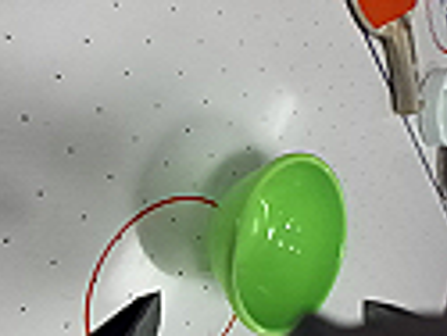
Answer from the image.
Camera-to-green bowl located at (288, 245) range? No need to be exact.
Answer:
Approximately 25 centimeters
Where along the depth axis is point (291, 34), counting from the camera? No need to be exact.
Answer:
Approximately 27 centimeters
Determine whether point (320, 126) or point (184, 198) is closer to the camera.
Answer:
Point (184, 198)
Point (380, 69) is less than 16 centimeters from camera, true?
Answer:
No
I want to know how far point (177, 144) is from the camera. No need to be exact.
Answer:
Approximately 21 centimeters
